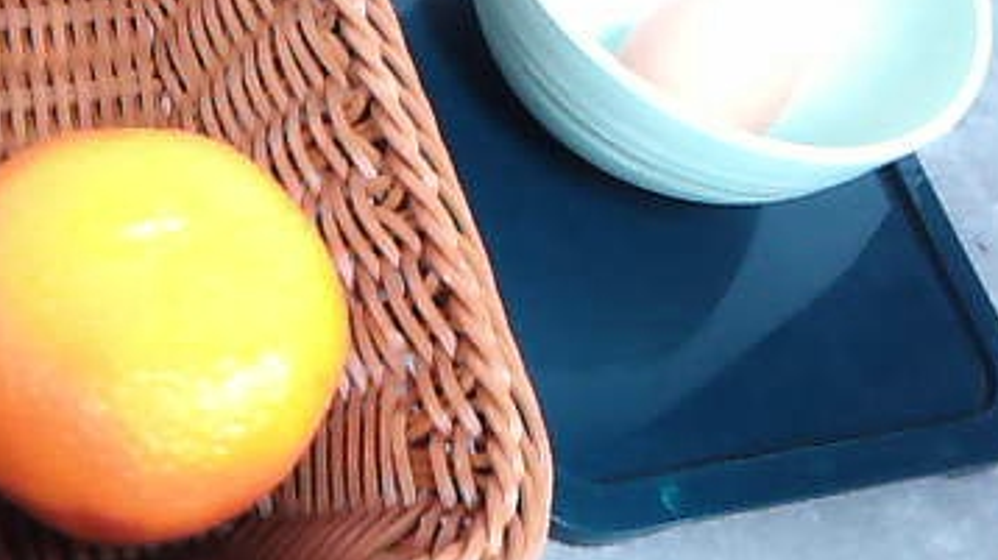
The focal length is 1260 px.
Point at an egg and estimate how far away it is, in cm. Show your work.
Location: (728, 51)
Edges: (655, 11), (795, 87)
Span in pixels = √((795 − 655)² + (87 − 11)²) = 159 px
Physical span ≈ 4.3 cm
Distance = focal length × physical span ÷ span in pixels = 1260 × 4.3 ÷ 159 = 34.1 cm
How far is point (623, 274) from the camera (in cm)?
32.9
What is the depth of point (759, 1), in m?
0.367
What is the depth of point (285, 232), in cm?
22.1
